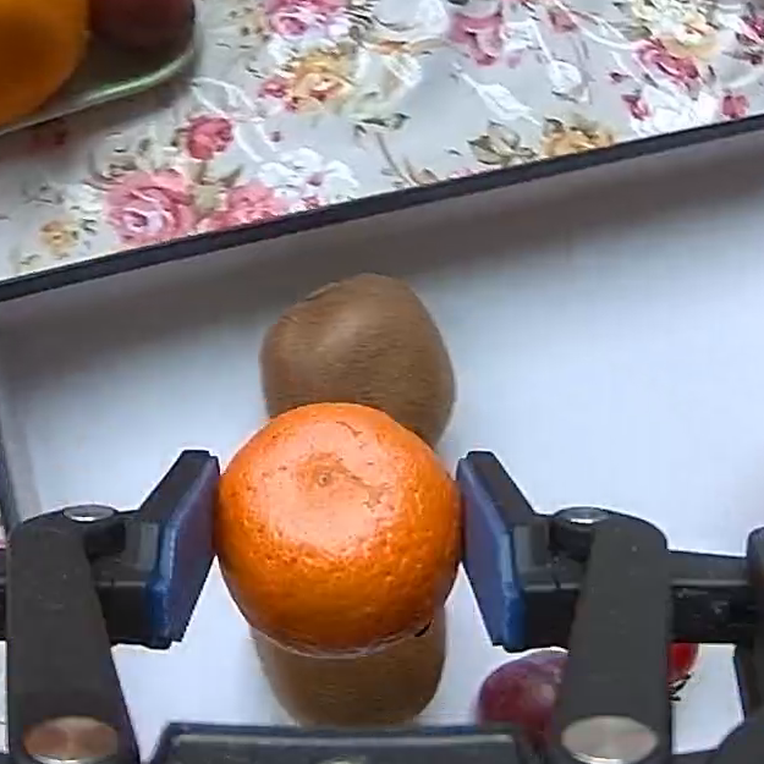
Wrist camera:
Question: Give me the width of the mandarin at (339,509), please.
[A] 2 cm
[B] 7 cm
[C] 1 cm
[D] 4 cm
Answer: [D]

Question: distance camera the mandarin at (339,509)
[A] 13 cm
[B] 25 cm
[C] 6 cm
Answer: [A]

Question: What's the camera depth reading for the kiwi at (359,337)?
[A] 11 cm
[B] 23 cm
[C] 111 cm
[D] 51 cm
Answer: [B]

